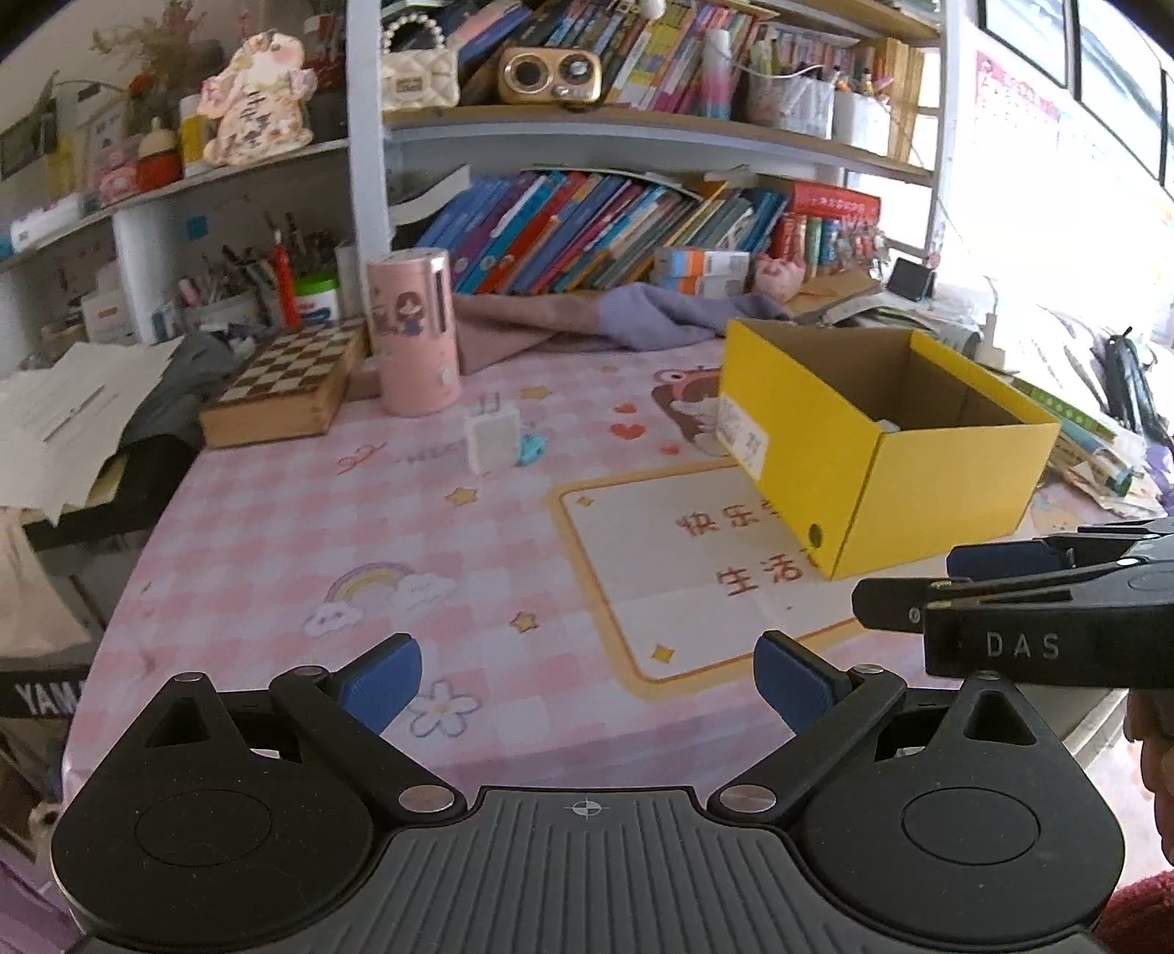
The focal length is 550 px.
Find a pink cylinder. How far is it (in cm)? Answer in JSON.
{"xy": [415, 331], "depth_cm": 49.6}
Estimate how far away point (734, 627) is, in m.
0.329
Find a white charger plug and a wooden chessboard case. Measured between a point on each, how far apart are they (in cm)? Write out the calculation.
White charger plug: at (492, 441), depth ~ 45.1 cm
Wooden chessboard case: at (287, 390), depth ~ 49.5 cm
Difference across the image ~ 24.0 cm
Depth difference = 49.5 - 45.1 = 4.4 cm
Distance = sqrt(difference across the image**2 + depth difference**2) = sqrt(24.0**2 + 4.4**2) = 24.4 cm
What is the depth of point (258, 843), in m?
0.045
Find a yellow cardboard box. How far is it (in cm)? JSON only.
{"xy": [881, 456], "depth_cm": 29.8}
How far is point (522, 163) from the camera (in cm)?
82.5
